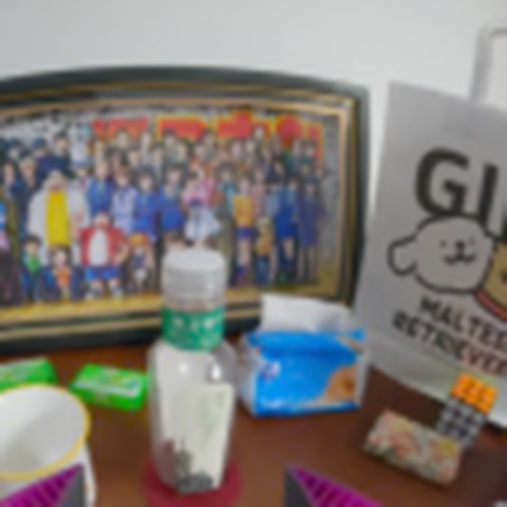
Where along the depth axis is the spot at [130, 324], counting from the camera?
493 mm
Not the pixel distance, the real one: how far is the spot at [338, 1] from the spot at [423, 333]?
495 mm
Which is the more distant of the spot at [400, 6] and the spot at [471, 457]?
the spot at [400, 6]
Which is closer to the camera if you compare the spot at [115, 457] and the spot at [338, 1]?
the spot at [115, 457]
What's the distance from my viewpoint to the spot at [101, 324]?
484 mm
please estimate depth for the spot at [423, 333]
456 mm
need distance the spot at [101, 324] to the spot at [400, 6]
696 mm
